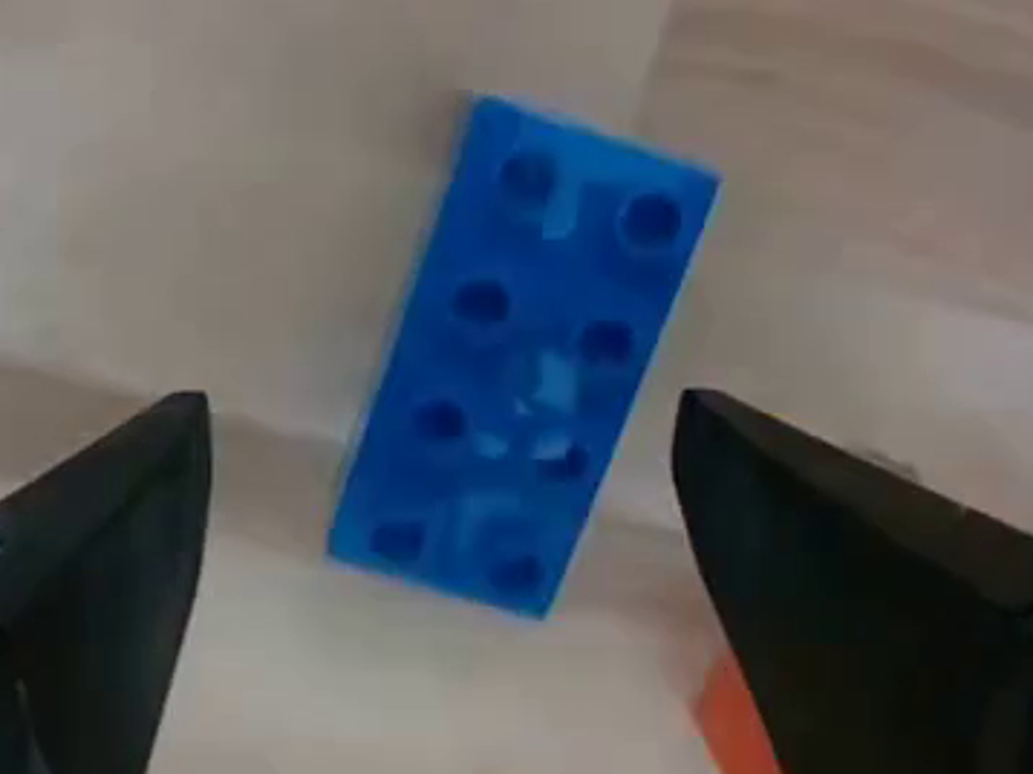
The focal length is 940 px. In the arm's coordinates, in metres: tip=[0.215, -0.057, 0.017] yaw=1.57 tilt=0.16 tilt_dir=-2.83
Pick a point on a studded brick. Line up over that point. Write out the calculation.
Studded brick: at (526, 356)
Where the gripper would land: (465, 413)
Gap right in the picture ≈ 0.007 m
Gap up in the picture ≈ 0.007 m
Picture right, in the arm's axes = (cos(yaw), sin(yaw)) = (cos(1.57), sin(1.57)) = (0.001, 1.000)
Picture up, in the arm's axes = (-sin(yaw), cos(yaw)) = (-1.000, 0.001)
Move = gap right * picture right + gap up * picture up = 0.007 * (0.001, 1.000) + 0.007 * (-1.000, 0.001) = (-0.007, 0.007) m
New position = tip + move = (0.215, -0.057) + (-0.007, 0.007) = (0.208, -0.050) m
Distance to move = sqrt((-0.007)^2 + 0.007^2) = 0.010 m
Lined up to begin with (within 0.02 m)? 0.010 < 0.02, so yes
